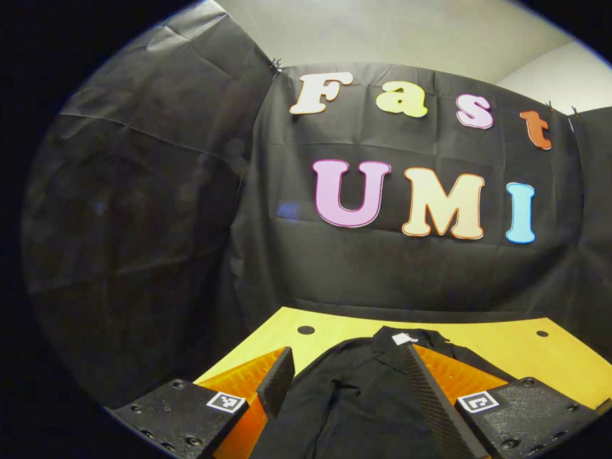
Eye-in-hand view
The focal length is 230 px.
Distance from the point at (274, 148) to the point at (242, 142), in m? 0.154 metres.
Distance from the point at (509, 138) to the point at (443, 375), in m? 1.103 metres.
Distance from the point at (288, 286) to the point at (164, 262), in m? 0.514 metres.
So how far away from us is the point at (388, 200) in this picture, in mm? 787 millimetres.
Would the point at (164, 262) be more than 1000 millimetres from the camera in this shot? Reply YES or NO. NO.
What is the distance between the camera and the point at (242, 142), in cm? 92.0 centimetres.
